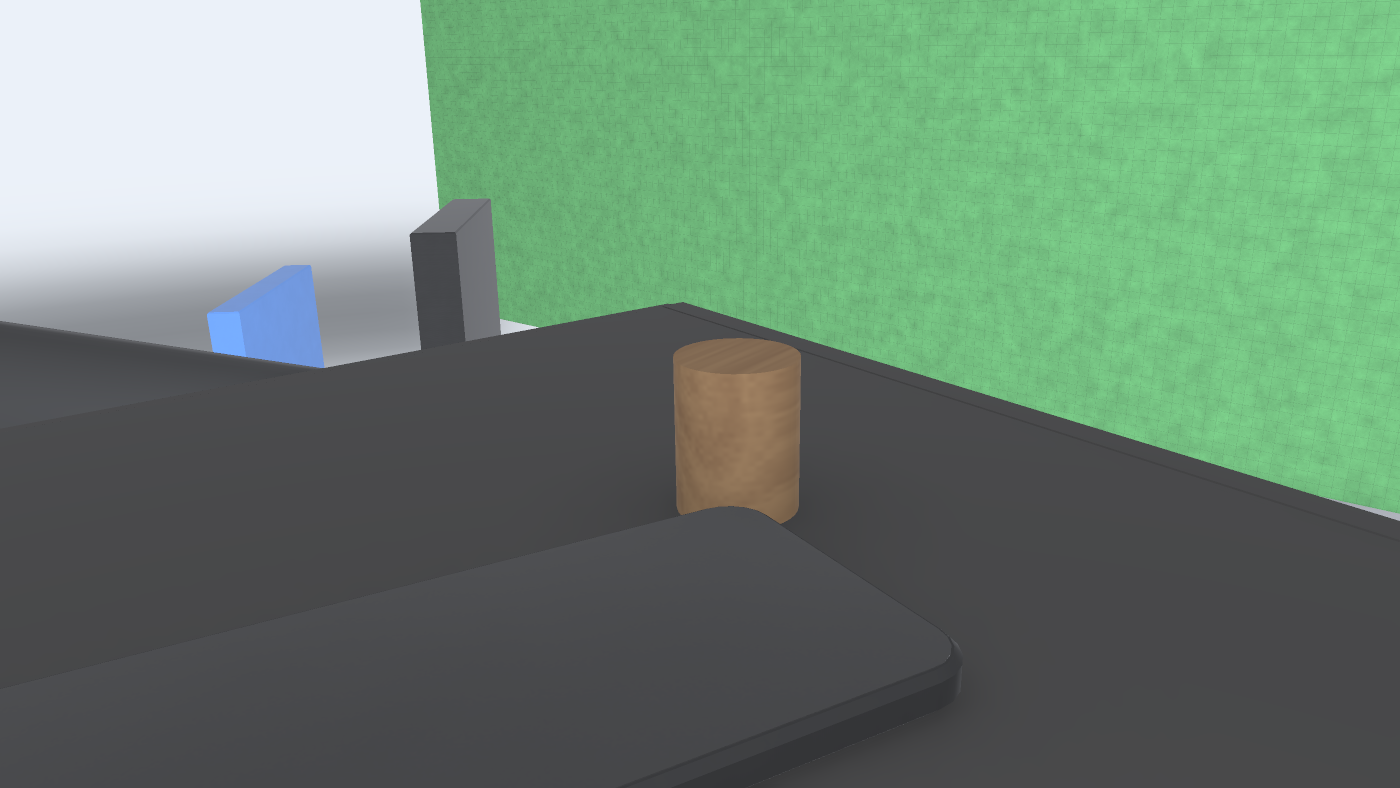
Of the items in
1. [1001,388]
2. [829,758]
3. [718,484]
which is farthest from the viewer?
[1001,388]

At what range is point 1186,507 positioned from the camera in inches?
9.79

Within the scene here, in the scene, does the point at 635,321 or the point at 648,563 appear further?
the point at 635,321

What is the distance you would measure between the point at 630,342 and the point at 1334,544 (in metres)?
0.233

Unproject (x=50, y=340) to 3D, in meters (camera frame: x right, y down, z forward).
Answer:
(-0.246, -0.020, 0.407)

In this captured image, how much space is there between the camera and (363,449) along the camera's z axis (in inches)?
11.51

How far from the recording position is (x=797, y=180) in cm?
448.7

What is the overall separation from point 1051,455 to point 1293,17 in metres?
3.591

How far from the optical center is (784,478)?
0.241 metres

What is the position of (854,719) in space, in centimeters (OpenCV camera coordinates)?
(2.4, 5.0, 16.4)

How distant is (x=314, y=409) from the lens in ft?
1.066

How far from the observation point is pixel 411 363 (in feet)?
1.212

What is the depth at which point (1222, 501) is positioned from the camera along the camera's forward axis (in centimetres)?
25.2

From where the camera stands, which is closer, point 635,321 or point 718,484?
point 718,484

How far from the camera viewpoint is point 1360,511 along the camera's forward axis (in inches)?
9.61

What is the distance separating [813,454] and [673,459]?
0.037 m

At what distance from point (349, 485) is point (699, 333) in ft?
0.541

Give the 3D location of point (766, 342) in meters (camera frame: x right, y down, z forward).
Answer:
(0.016, -0.012, 0.252)

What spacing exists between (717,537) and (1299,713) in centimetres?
10.6

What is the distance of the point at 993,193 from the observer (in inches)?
156.10

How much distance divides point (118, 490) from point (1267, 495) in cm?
27.9

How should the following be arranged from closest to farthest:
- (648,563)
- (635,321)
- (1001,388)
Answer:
(648,563)
(635,321)
(1001,388)

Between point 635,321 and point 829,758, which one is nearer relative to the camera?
point 829,758
